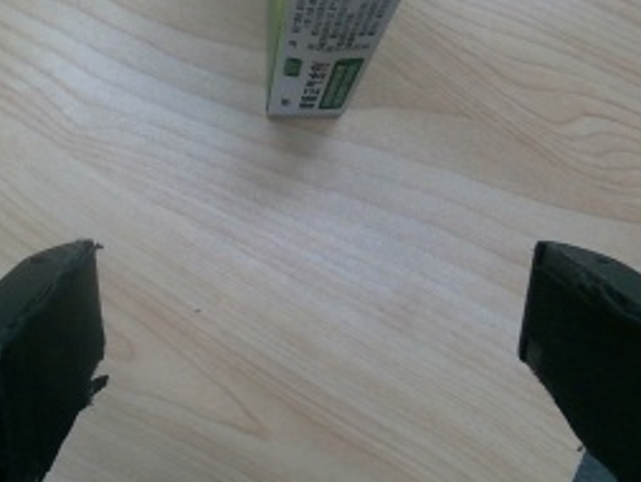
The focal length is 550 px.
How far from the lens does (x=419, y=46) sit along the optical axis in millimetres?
212

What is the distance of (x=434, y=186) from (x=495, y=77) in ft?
0.166

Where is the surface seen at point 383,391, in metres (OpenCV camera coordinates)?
(0.021, 0.051, 0.188)

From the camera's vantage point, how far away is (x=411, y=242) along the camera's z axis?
199 mm

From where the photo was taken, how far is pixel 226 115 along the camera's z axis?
0.194 metres

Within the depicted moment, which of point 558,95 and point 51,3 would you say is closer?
point 51,3

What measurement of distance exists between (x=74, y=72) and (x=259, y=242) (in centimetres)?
8.9

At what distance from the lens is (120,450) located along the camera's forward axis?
0.557 feet

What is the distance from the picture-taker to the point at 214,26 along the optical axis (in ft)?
0.654

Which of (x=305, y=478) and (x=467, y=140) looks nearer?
(x=305, y=478)

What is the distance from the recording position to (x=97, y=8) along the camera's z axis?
192 mm

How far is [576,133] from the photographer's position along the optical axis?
0.714 ft

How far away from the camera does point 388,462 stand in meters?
0.185

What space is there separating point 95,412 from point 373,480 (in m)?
0.093

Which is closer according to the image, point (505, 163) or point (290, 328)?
point (290, 328)

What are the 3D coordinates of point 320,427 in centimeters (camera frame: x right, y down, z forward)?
(0.0, 6.1, 18.2)

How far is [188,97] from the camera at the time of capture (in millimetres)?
193

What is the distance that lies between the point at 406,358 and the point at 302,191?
68 millimetres

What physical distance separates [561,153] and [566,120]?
0.014 m

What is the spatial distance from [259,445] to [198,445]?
0.064ft

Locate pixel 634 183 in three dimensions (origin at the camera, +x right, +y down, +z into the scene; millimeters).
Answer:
(117, -21, 218)
